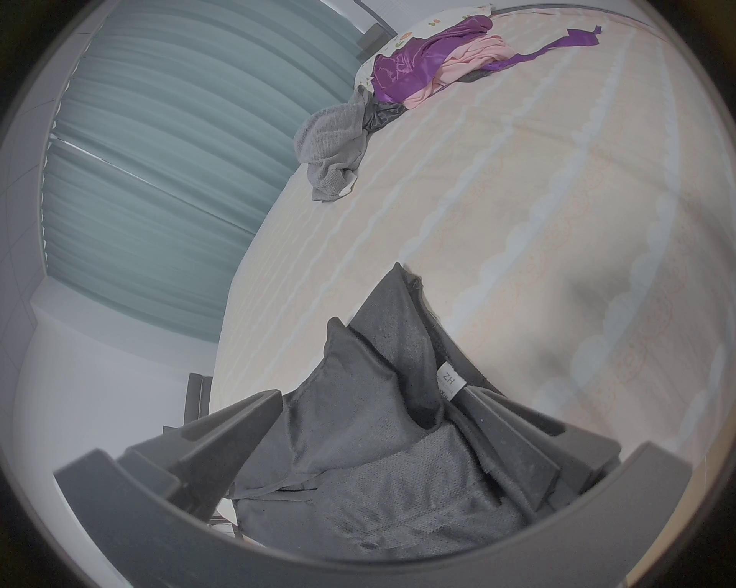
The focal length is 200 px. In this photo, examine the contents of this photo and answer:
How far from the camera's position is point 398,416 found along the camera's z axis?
10.6 centimetres

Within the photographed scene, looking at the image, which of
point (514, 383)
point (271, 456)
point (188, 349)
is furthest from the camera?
point (188, 349)

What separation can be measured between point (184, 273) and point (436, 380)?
7.072 feet

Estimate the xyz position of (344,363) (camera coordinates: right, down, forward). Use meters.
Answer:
(-0.020, 0.060, 0.165)

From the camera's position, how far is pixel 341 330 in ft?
0.571

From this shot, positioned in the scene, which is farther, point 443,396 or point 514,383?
point 443,396

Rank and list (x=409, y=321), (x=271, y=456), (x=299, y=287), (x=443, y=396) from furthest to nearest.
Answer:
(x=299, y=287) > (x=271, y=456) > (x=409, y=321) > (x=443, y=396)

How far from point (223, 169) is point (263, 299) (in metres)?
1.269

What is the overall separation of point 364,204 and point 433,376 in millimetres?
237

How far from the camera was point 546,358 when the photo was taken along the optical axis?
80 millimetres

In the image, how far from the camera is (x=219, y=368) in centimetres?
75.3

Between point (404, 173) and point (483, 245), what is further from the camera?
point (404, 173)

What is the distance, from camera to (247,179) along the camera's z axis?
1148 millimetres

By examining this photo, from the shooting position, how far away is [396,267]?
0.540 ft

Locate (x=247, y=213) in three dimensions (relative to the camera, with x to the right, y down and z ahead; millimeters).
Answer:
(-906, -607, 1303)

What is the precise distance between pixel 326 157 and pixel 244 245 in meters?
1.488

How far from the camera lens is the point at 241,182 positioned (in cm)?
114.4

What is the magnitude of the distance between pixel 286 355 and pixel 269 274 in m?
0.308

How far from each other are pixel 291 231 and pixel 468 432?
55.2 cm

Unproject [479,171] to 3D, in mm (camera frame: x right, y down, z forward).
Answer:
(100, -110, 146)

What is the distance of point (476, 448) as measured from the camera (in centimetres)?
7.7

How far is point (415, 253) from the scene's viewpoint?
0.561 feet
